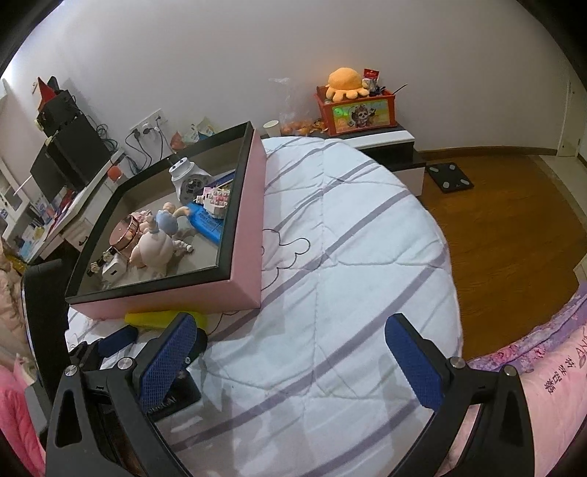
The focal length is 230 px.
Need the camera-distance difference: the point at (108, 265) minus the point at (217, 398). [inches]
Answer:
Roughly 4.0 inches farther from the camera.
Need the camera-distance difference: the point at (301, 83) minus the point at (291, 264). [inches]
Answer:
Roughly 26.5 inches farther from the camera.
Need the camera-distance difference: the point at (337, 157) minus the point at (298, 261). [inches]
Answer:
Roughly 2.7 inches farther from the camera.
What's the camera's distance to the point at (263, 99) in inches?
Answer:
The depth is 36.3 inches.
I'd like to know the distance between the point at (291, 264) and the point at (108, 265). [inches]
Answer:
Approximately 10.1 inches.
